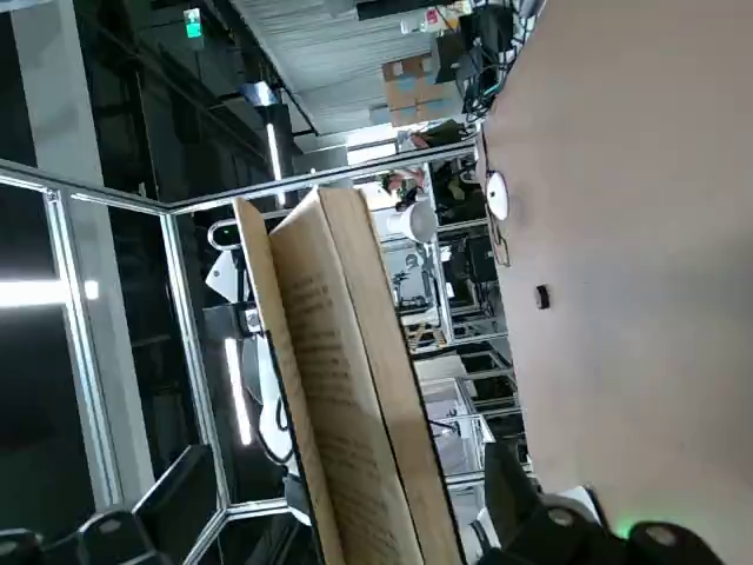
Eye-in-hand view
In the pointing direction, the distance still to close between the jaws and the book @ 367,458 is 1.1 centimetres.
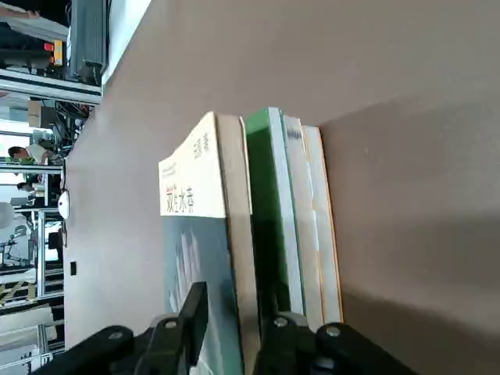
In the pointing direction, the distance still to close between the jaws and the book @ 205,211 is 1.1 centimetres.
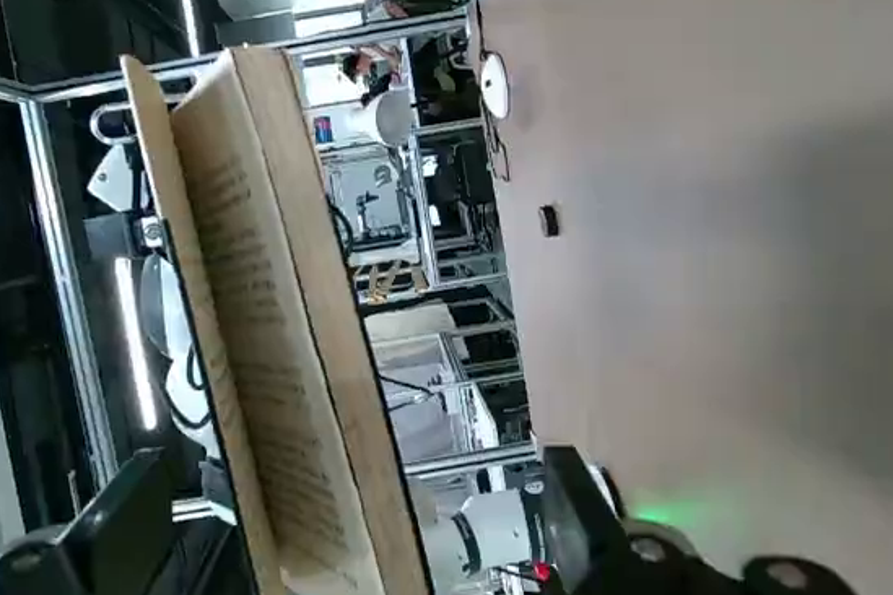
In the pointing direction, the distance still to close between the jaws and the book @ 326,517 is 1.9 centimetres.
